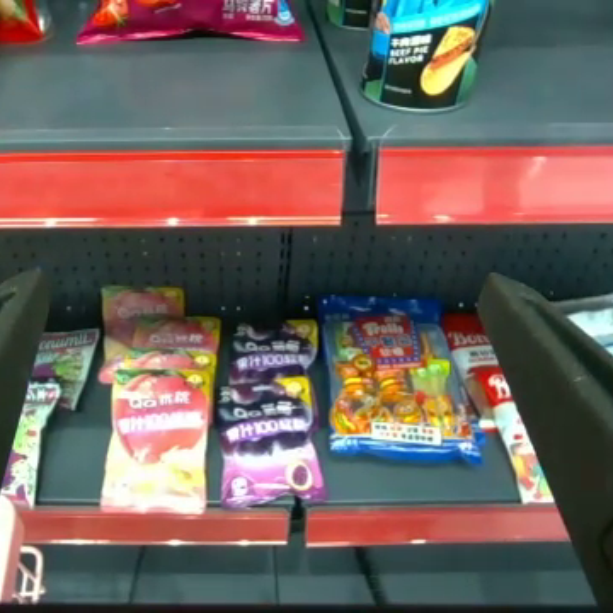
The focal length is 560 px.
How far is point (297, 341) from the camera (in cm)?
71.8
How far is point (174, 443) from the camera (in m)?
0.615
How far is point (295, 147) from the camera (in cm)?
28.8
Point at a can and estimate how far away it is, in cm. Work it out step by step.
Position in the image: (424, 31)
Endpoints: (372, 41), (476, 60)
Apparent span = sqrt((476 - 372)^2 + (60 - 41)^2) = 106 px
True span ≈ 5.8 cm
Distance = focal length * true span / apparent span = 560 * 5.8 / 106 = 30.6 cm
